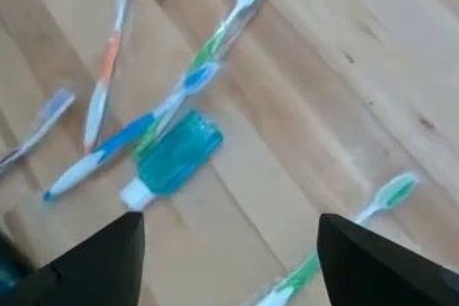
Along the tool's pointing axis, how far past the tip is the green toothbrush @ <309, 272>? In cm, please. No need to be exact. 16 cm.
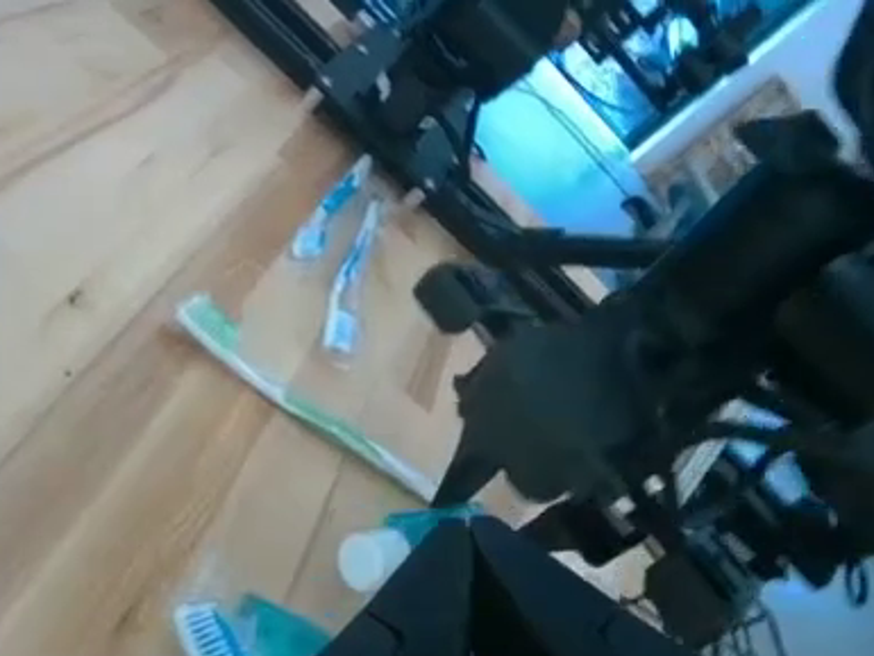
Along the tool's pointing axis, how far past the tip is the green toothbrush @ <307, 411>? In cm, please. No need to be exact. 26 cm.
